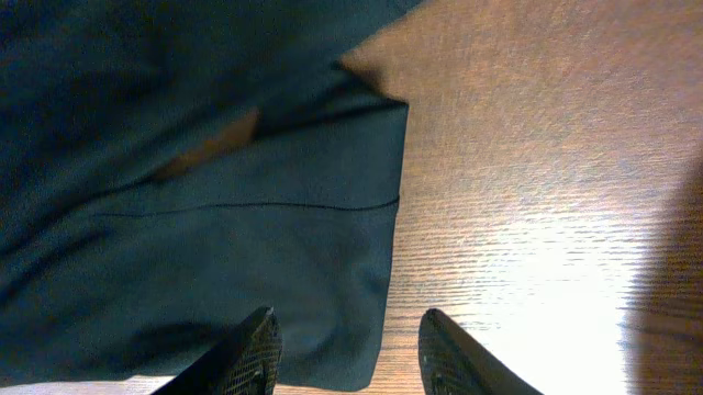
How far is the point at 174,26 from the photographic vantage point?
0.533 ft

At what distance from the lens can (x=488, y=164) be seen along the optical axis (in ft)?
0.531

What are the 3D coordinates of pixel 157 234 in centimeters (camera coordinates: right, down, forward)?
(-10.4, 2.1, 19.3)

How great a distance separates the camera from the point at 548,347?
180 mm

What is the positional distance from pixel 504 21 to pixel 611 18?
40mm

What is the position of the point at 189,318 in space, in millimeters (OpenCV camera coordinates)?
(-92, 71, 205)

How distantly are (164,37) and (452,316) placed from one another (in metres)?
0.196

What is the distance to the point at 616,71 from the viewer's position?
14.5 cm

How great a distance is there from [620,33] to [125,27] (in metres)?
0.216

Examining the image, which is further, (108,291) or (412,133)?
(108,291)

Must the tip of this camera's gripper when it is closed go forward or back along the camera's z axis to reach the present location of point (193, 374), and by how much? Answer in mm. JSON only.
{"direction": "back", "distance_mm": 36}

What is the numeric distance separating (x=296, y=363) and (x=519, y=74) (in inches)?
7.29

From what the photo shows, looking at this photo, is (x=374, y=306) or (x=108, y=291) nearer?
(x=374, y=306)

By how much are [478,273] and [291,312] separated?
0.100m

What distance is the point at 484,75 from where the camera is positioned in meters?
0.153

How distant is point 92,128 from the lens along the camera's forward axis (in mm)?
181

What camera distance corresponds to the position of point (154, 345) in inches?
8.38

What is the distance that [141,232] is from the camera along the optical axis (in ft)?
0.635

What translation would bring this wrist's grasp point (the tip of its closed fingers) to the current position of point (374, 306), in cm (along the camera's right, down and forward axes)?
(1.4, 2.3, 9.1)

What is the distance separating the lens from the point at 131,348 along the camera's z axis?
216 millimetres

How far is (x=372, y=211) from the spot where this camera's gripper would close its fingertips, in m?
0.084

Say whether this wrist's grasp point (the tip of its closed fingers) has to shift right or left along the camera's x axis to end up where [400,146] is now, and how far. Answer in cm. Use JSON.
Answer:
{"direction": "right", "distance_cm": 2.4}

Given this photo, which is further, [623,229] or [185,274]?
[185,274]

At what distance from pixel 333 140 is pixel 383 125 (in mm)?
24

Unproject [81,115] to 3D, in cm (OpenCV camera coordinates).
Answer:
(-13.8, -4.2, 18.2)
